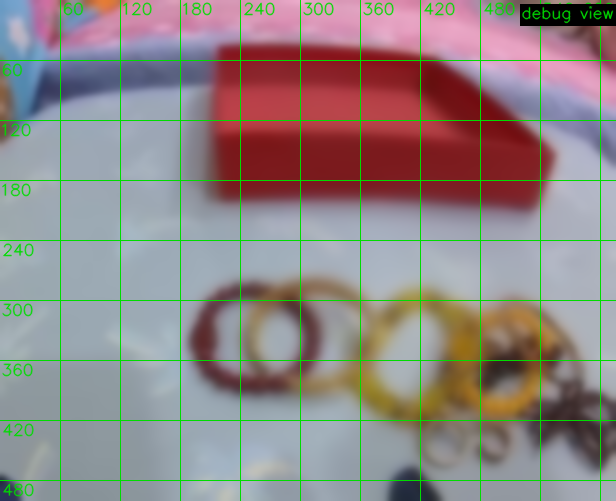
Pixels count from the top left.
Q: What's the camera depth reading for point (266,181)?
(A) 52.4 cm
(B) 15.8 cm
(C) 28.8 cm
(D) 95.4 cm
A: (C) 28.8 cm
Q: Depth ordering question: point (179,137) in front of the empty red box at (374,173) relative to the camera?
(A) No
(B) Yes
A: (A) No
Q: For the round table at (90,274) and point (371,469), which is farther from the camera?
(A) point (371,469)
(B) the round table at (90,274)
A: (B) the round table at (90,274)
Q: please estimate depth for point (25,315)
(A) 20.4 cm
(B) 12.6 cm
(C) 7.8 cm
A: (A) 20.4 cm
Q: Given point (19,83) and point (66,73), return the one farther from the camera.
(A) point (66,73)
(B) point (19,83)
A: (A) point (66,73)
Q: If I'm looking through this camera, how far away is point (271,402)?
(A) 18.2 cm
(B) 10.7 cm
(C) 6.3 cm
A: (A) 18.2 cm
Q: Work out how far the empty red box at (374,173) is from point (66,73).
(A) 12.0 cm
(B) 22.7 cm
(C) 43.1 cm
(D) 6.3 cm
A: (C) 43.1 cm
